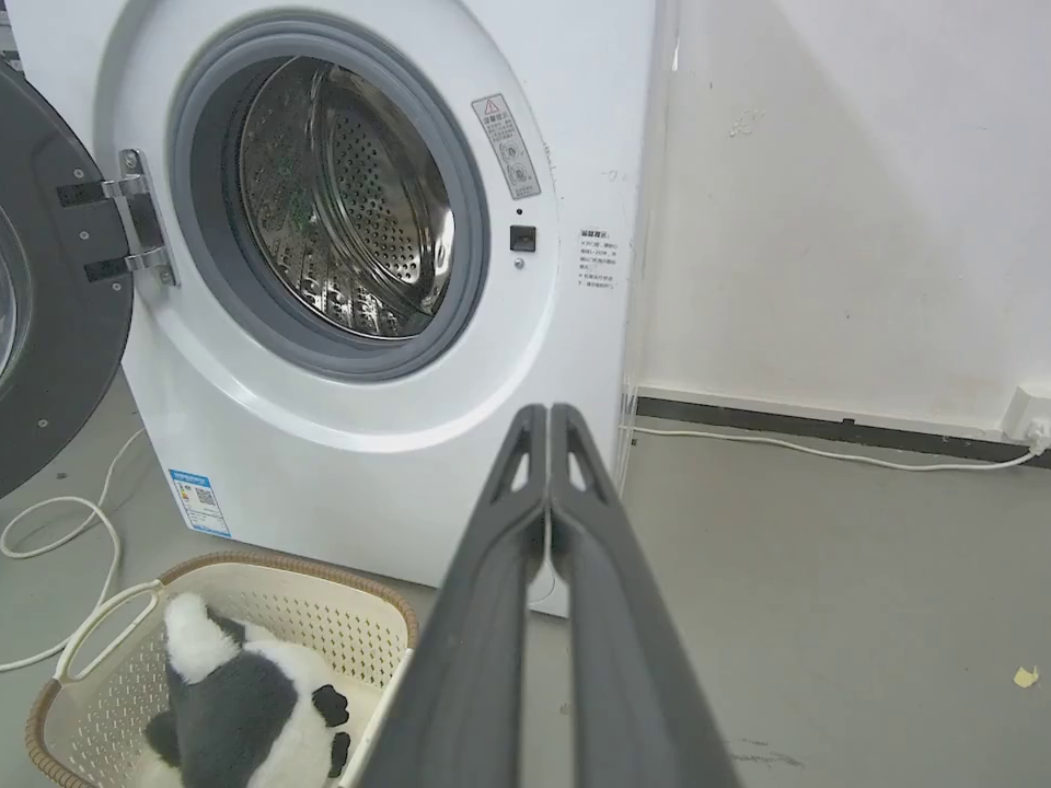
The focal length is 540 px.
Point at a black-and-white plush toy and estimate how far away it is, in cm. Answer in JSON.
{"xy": [244, 734], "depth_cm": 44.3}
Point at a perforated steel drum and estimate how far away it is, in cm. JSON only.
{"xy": [346, 204], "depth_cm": 79.2}
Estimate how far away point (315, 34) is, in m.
0.421
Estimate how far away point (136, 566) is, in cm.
75.0
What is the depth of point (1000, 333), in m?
0.876
